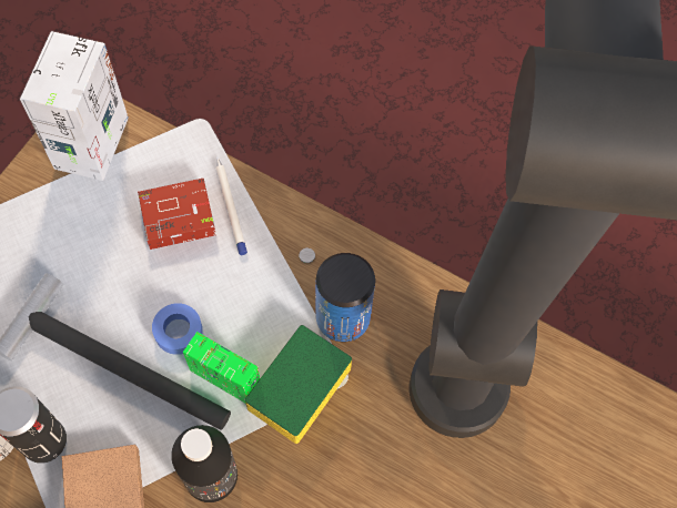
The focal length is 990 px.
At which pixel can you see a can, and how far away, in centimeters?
[27, 424], 100.1 centimeters

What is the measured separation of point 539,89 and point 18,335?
2.696 ft

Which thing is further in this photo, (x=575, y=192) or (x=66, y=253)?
(x=66, y=253)

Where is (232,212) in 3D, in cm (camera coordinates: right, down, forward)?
(-13.4, -5.3, 124.3)

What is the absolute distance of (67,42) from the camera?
1159 mm

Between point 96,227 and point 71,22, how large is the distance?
1137 mm

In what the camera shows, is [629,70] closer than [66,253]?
Yes

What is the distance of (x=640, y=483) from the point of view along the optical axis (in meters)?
1.125

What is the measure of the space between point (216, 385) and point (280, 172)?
977 millimetres

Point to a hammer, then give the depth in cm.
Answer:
[99,354], 114.6 cm

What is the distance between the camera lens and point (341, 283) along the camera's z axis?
108.6 cm

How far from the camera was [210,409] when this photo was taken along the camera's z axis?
1.122 m

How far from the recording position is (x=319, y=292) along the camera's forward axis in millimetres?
1086

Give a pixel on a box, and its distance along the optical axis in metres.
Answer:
[102, 490], 1.081 metres

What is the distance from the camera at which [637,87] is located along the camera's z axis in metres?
0.518

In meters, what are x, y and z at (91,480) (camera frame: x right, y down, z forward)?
(-0.274, 0.252, 1.086)

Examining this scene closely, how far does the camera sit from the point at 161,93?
7.051 ft

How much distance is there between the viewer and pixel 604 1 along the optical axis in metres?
0.561

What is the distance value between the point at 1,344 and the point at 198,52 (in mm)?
1190
